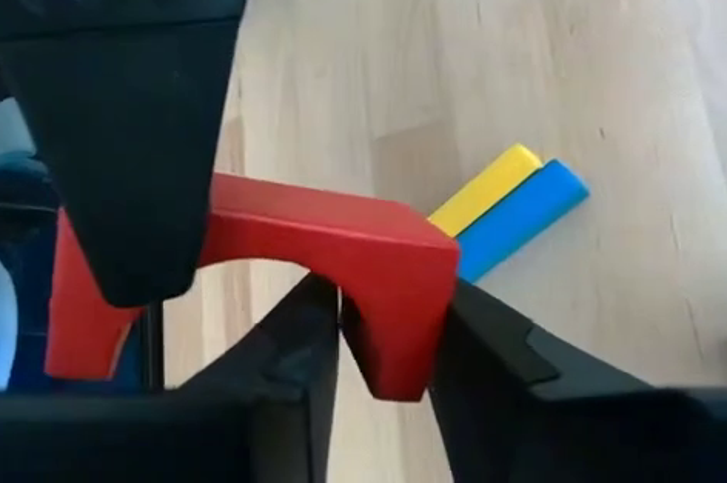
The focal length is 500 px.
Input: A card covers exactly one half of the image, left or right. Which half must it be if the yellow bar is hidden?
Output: Right.
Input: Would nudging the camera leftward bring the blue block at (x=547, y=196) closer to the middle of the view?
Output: No.
